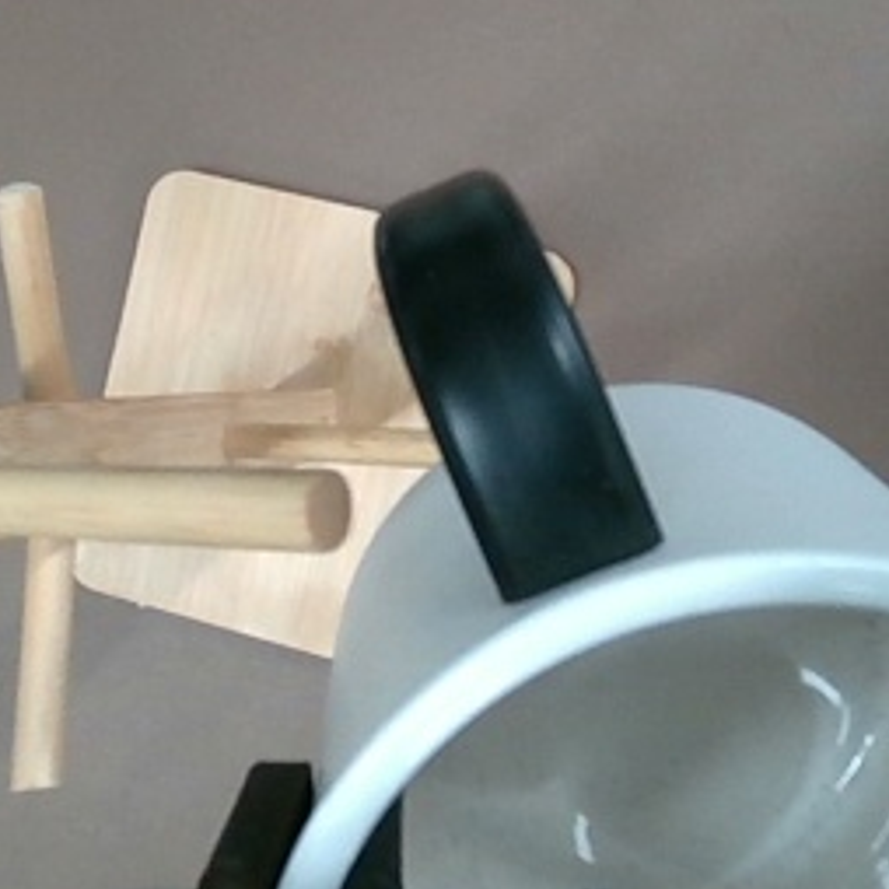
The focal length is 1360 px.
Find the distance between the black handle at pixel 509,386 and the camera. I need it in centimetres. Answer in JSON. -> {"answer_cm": 12.1}
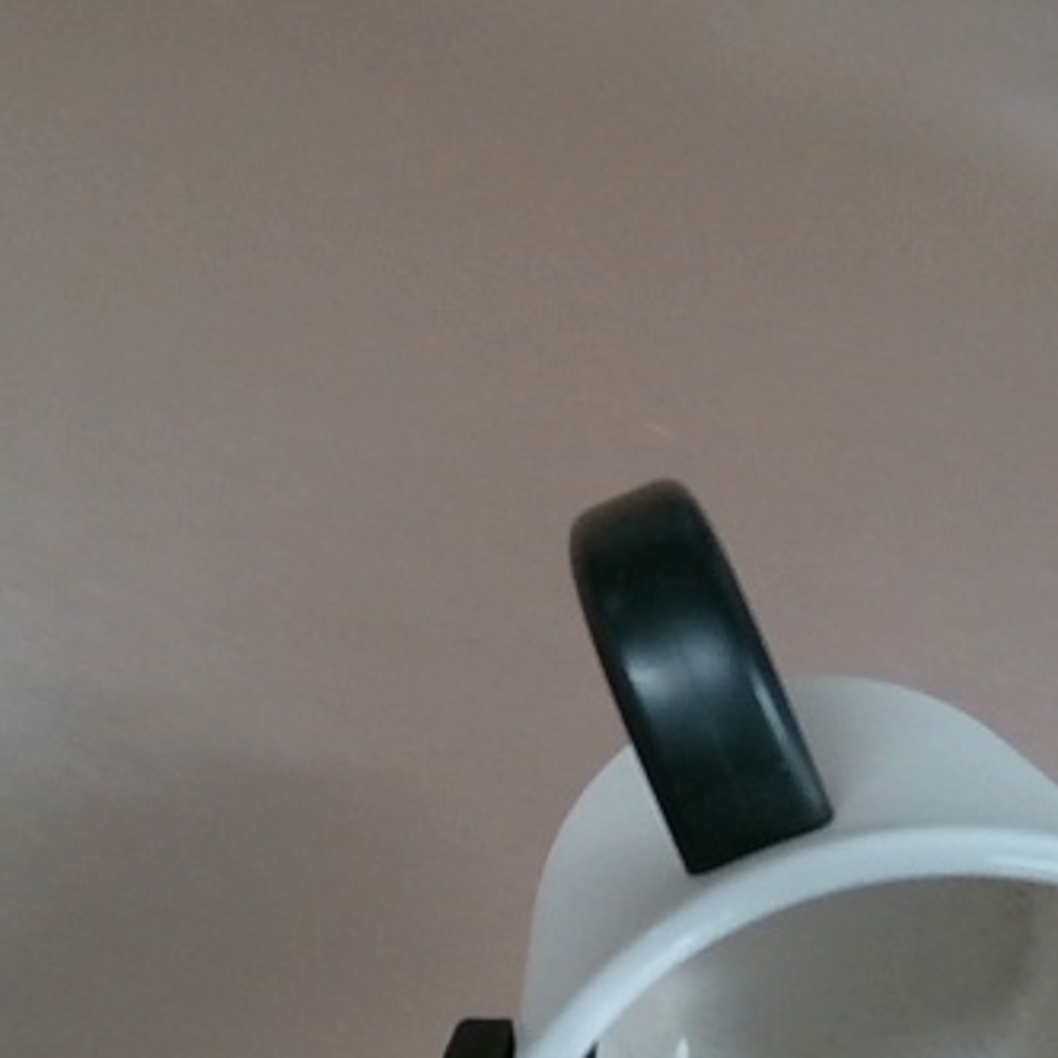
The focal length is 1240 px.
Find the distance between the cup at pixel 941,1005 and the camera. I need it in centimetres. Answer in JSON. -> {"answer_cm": 20.1}
